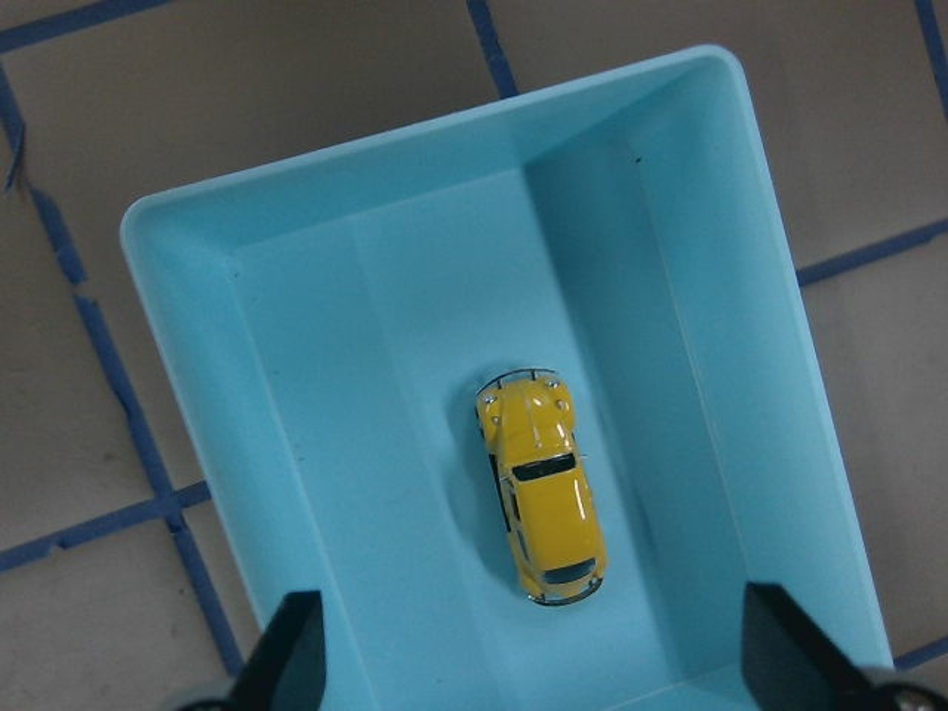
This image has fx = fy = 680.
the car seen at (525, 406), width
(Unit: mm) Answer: 44 millimeters
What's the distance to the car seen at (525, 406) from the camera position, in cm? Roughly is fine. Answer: 33 centimeters
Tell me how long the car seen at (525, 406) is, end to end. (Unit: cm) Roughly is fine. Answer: 12 centimeters
